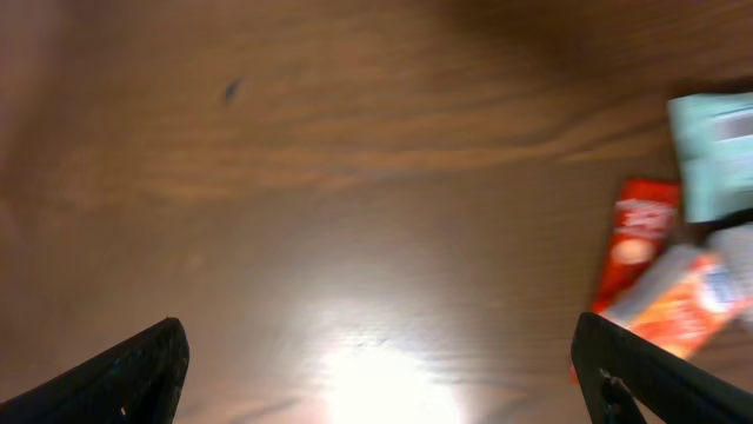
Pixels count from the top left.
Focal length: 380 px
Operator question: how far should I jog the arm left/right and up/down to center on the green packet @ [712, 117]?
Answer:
22.0 cm to the right; 2.4 cm up
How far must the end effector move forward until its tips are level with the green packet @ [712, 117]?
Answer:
17.9 cm
